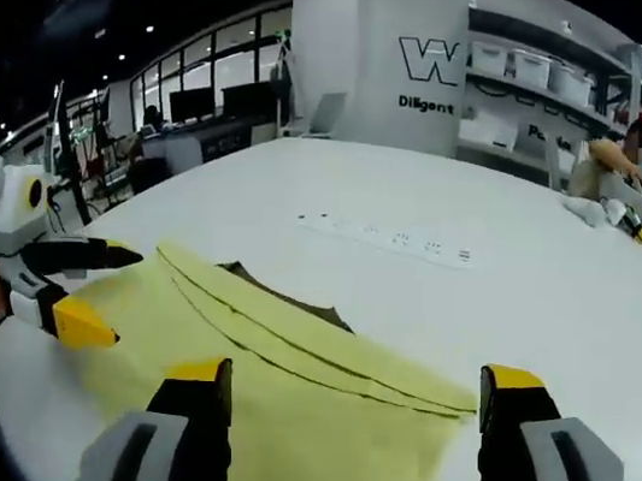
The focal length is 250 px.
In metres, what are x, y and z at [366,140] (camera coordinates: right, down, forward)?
(0.451, -1.034, 2.433)

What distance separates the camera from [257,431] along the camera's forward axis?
4.66 inches

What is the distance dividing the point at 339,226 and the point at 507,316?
236 millimetres

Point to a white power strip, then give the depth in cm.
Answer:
(387, 239), 31.2 cm

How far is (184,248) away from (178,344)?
144 mm

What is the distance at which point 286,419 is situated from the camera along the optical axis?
12.6cm

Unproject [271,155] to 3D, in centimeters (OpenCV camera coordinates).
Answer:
(-14.8, -24.9, 71.2)

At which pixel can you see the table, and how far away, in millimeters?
(525, 309), 193 millimeters

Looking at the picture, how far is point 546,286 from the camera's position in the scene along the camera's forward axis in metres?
0.216

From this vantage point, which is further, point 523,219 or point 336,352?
point 523,219

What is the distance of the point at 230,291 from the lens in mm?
222

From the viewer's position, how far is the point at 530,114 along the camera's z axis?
1.506 meters

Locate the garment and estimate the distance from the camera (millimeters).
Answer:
(308, 429), 120 millimeters

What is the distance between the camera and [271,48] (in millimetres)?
2781

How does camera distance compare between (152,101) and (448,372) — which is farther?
(152,101)

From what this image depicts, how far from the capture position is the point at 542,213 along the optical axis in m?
0.399

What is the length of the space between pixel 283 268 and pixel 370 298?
0.320 ft

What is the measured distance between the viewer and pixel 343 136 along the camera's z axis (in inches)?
98.99

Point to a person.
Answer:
[622, 170]

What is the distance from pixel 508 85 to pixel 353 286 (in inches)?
83.56

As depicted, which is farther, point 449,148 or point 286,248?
point 449,148
